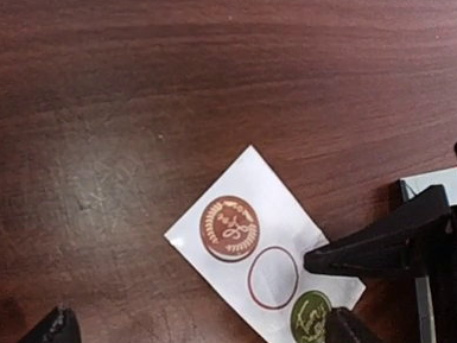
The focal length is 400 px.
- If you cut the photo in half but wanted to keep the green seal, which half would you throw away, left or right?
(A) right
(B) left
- B
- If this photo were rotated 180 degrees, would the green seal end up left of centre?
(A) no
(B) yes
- B
